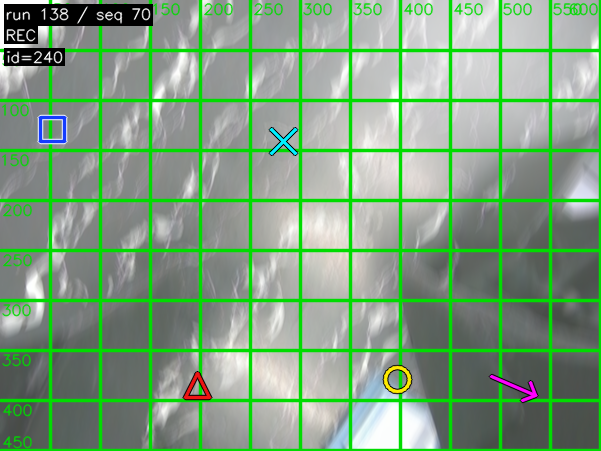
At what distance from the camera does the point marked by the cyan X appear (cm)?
It's roughly 30.8 cm from the lens.
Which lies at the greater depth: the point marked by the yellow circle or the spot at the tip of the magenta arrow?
The point marked by the yellow circle is more distant.
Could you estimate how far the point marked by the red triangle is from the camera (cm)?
It's 29.2 cm away.
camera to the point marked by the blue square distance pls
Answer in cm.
Approximately 27.9 cm.
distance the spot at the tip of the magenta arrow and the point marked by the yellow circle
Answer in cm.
About 27.8 cm.
